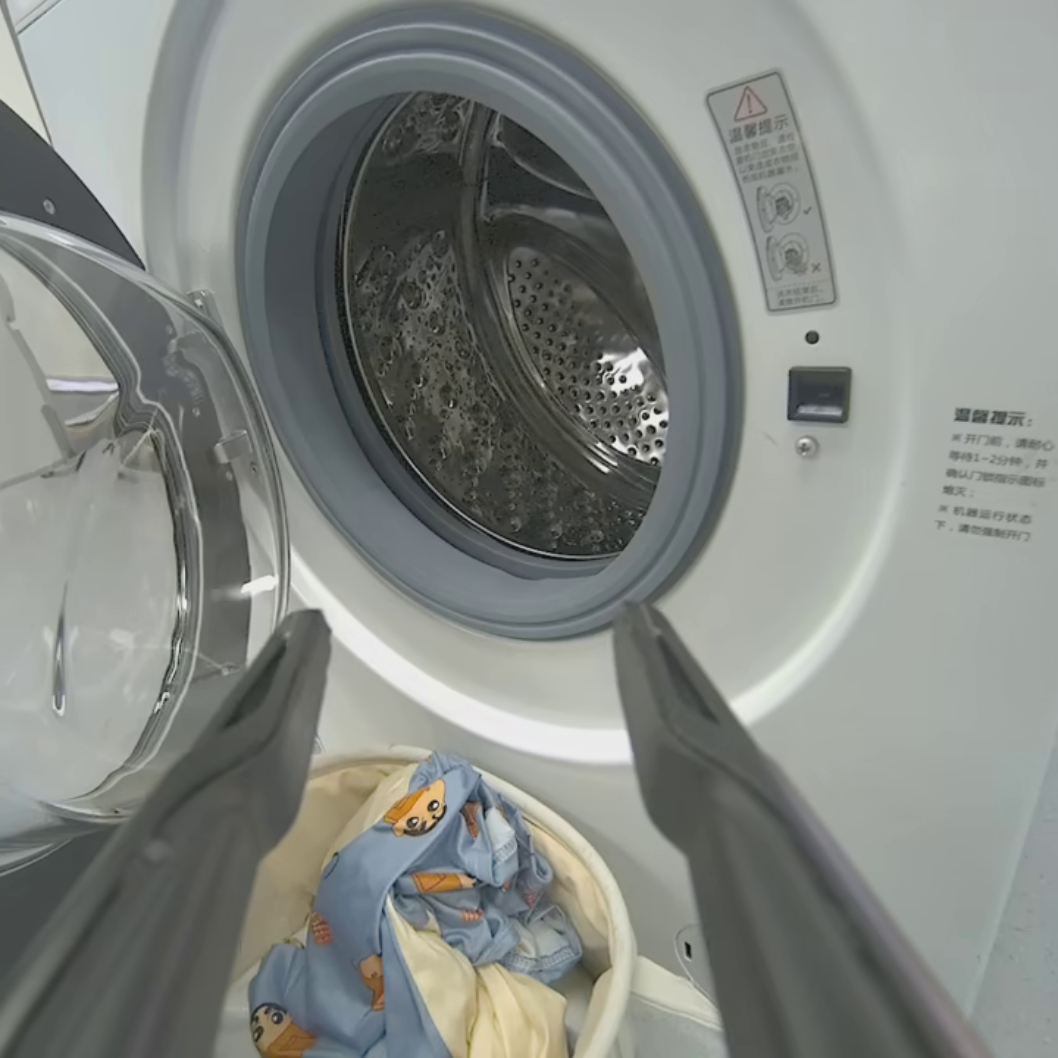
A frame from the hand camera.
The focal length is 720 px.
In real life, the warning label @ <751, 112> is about 8 cm long.
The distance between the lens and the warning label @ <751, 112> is 26 cm.
